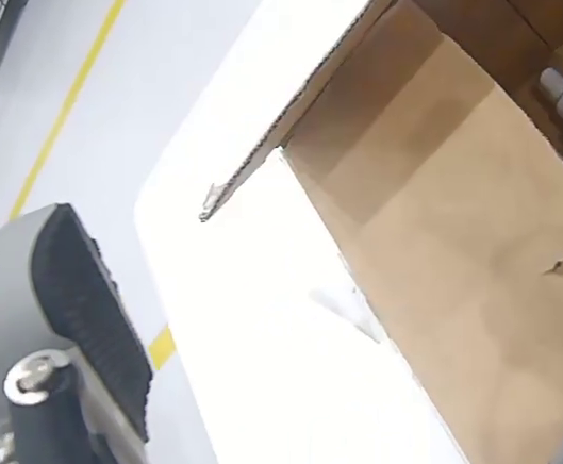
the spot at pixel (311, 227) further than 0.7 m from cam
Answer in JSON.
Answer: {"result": false}
